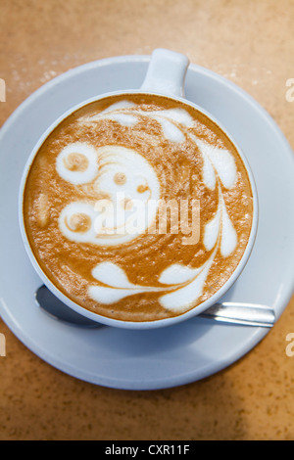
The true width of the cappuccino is 9.7 centimetres.
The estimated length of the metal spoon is 11.1 centimetres.
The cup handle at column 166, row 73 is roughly 1.7 centimetres across.
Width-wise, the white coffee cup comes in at 10.2 centimetres.
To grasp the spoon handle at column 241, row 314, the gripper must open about 1.0 centimetres.
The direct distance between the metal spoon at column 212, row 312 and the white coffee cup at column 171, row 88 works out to 10.4 centimetres.
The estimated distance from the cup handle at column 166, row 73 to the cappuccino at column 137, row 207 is 6.1 centimetres.
